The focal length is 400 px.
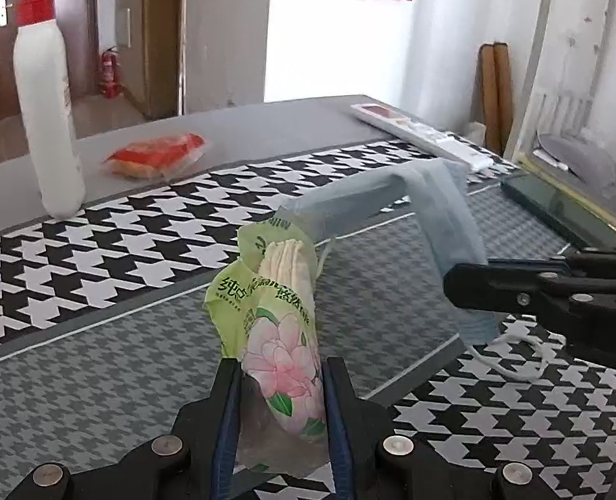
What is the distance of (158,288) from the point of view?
0.215m

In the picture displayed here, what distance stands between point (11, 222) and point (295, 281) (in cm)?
26.1

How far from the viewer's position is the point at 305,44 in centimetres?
130.0

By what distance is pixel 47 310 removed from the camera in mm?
188

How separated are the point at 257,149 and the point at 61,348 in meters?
0.269

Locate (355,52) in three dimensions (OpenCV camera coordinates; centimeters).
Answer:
(19.8, -78.7, 144.1)

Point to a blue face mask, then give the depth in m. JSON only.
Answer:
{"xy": [433, 206], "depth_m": 0.157}

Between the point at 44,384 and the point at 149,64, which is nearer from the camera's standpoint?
the point at 44,384

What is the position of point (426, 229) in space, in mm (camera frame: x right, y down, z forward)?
(50, -9, 162)

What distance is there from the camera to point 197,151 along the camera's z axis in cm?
32.8

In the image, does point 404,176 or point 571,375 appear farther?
point 571,375

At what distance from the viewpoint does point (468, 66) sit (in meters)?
1.887

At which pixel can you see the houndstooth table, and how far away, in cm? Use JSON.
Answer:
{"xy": [123, 231], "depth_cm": 25.4}

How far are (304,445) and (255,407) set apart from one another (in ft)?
0.057

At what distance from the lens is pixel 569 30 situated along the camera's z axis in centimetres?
157.8

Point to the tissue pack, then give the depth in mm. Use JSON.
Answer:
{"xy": [278, 335], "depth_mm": 106}

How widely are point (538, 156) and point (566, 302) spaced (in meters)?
1.487

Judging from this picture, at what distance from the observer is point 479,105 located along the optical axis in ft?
6.855

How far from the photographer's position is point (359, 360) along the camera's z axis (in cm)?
19.0

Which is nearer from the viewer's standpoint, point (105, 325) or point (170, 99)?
point (105, 325)
